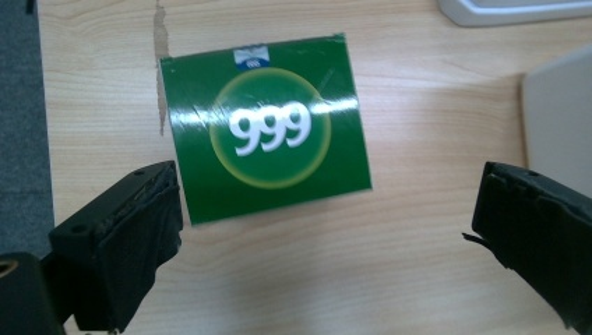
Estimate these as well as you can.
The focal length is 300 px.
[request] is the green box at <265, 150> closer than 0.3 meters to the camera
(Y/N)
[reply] Y
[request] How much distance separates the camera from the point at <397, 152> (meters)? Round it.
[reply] The camera is 0.22 meters from the point at <397, 152>.
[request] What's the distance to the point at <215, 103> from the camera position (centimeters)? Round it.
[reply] I'd say 13 centimeters.
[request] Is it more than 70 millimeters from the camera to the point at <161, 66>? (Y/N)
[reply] Y
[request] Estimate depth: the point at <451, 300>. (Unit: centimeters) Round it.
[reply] Roughly 23 centimeters.
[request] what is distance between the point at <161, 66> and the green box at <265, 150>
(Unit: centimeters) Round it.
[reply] 6 centimeters or so.
